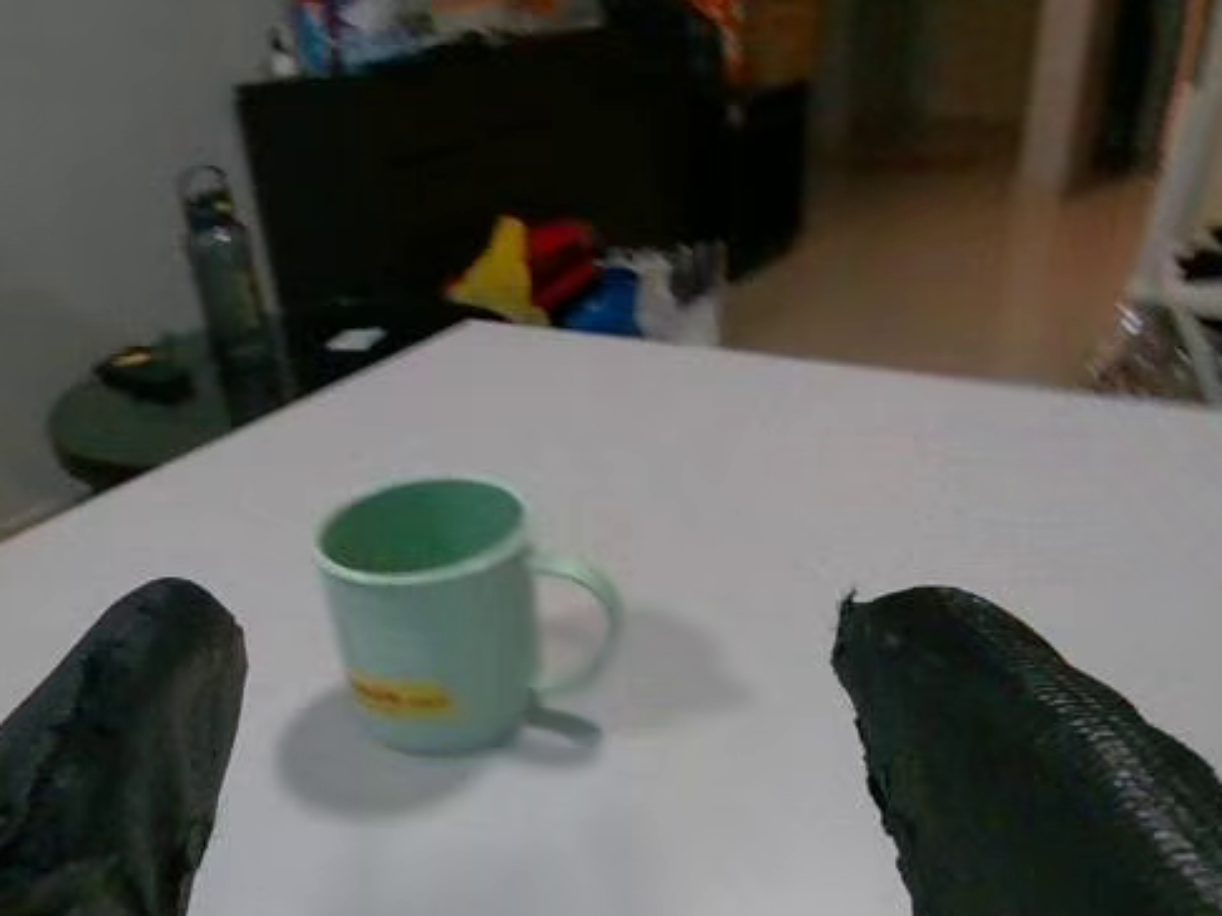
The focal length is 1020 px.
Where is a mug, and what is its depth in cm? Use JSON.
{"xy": [435, 608], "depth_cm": 31.1}
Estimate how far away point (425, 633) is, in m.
0.315
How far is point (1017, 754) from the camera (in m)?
0.073
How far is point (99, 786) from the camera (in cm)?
6.7
